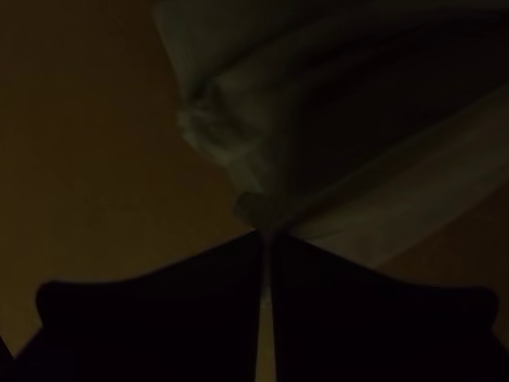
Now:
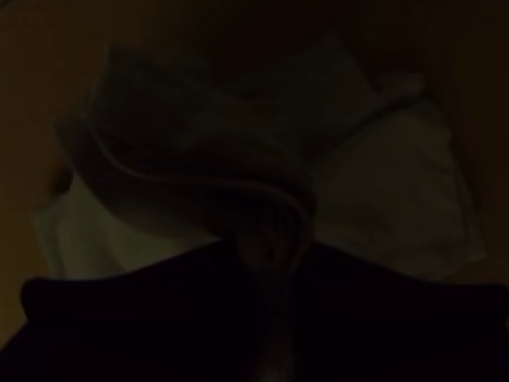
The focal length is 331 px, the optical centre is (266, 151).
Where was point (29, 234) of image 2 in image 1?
[152, 71]
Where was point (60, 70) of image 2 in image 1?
out of view
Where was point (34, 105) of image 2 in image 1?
out of view
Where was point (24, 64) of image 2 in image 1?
out of view
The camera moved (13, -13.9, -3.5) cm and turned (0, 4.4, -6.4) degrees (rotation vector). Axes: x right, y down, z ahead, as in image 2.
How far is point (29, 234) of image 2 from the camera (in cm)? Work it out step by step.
Same point in image 1: (152, 71)
Lens distortion: too large to triangulate
Depth by eye: about 23.6 cm
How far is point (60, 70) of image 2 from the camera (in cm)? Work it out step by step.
Same point in image 1: out of view, so can't triangulate
Depth by eye: about 24.4 cm
